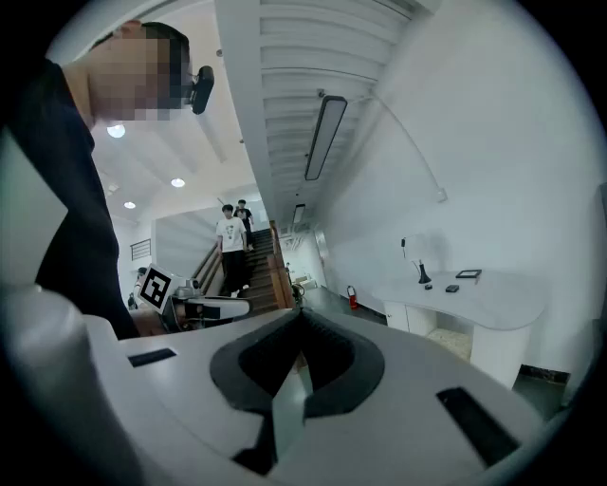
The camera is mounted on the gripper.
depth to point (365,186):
66.6 in
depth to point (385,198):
56.1 in
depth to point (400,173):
44.8 in
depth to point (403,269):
53.2 in
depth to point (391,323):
36.8 in
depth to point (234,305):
8.5 in
